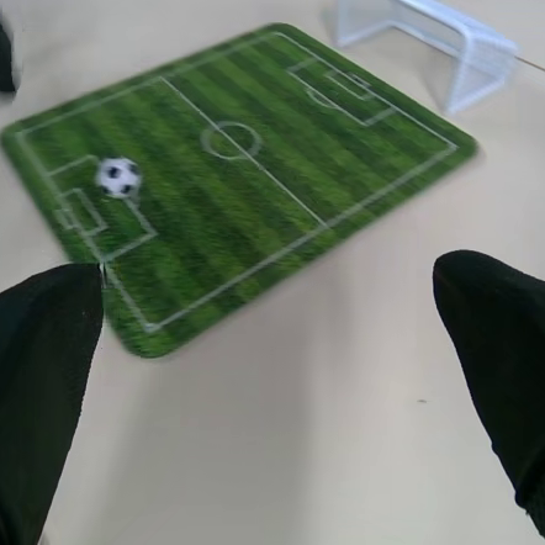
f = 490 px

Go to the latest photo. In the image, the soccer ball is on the left.
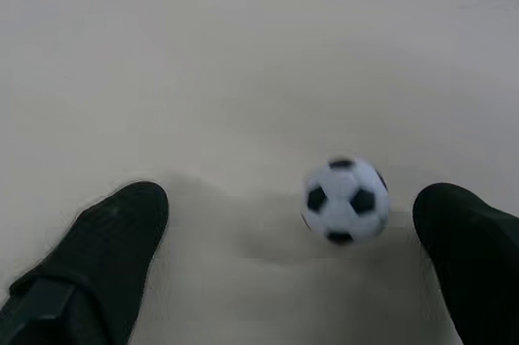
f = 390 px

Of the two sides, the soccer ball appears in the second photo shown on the right.
